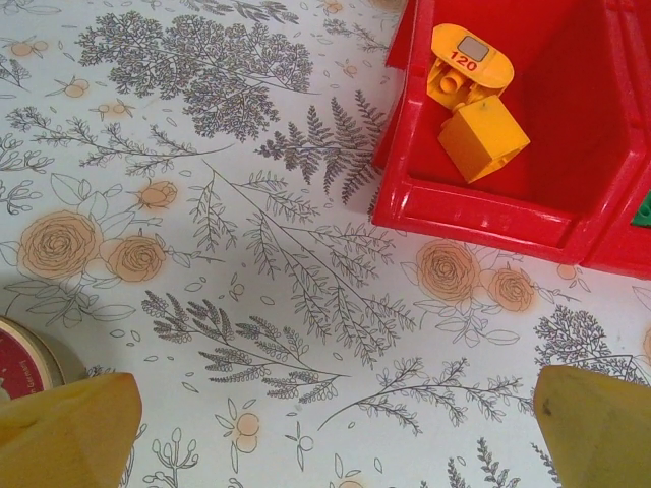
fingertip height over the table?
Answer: about 113 millimetres
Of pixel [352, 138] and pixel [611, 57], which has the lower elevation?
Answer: pixel [352, 138]
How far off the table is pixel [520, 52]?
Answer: about 22 millimetres
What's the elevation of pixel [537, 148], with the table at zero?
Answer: about 15 millimetres
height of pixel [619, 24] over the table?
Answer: about 78 millimetres
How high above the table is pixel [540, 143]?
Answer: about 18 millimetres
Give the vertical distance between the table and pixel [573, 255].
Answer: about 33 millimetres
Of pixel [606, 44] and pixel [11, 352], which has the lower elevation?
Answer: pixel [11, 352]
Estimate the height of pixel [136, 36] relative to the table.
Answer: about 0 millimetres
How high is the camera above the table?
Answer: about 212 millimetres
